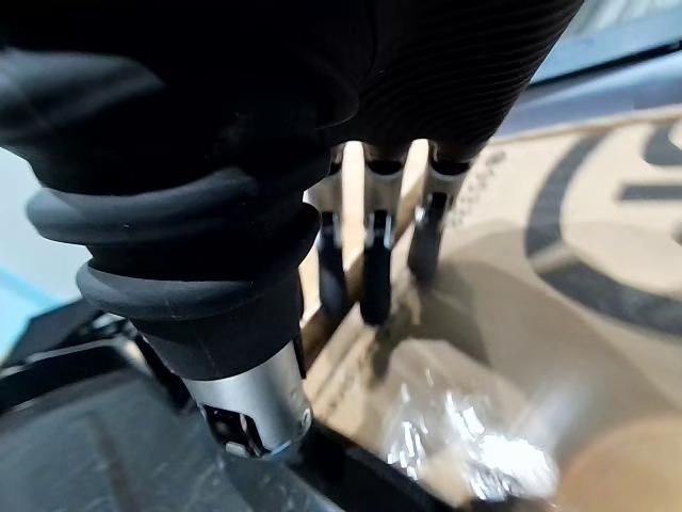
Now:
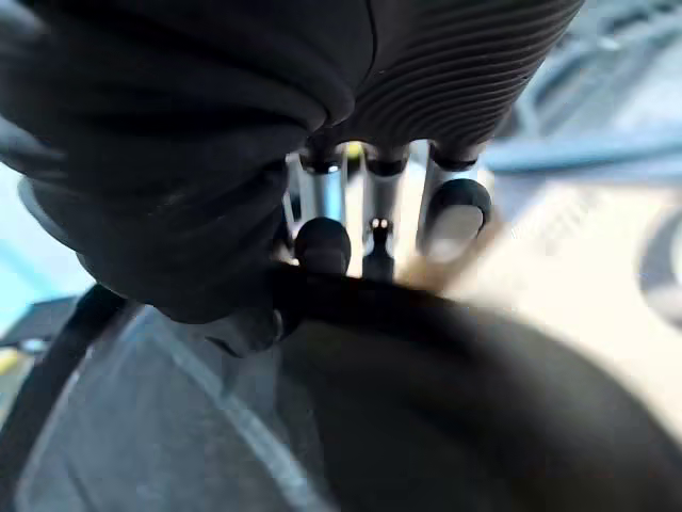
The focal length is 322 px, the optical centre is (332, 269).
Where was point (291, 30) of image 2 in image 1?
on the gripper
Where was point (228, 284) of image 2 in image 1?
on the gripper
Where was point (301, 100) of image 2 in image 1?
on the gripper
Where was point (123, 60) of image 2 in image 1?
on the gripper
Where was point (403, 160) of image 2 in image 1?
on the gripper
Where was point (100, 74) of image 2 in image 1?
on the gripper
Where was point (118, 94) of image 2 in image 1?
on the gripper
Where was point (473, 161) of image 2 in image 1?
on the gripper
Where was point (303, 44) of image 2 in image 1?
on the gripper
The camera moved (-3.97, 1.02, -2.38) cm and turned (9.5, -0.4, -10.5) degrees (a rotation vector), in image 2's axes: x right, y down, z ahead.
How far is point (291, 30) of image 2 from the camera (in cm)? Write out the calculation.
Match in image 1: it moves with the camera, so can't triangulate
Estimated depth ≈ 4.5 cm
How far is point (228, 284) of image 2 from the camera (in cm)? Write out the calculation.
Match in image 1: it moves with the camera, so can't triangulate
Estimated depth ≈ 7.5 cm
